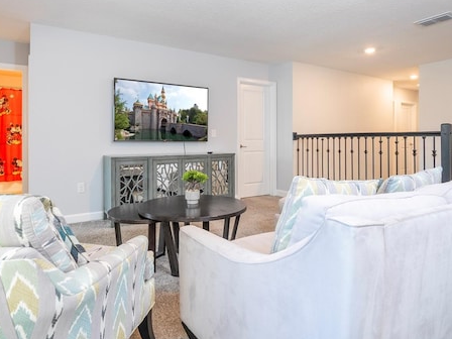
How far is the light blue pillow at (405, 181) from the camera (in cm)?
151.5
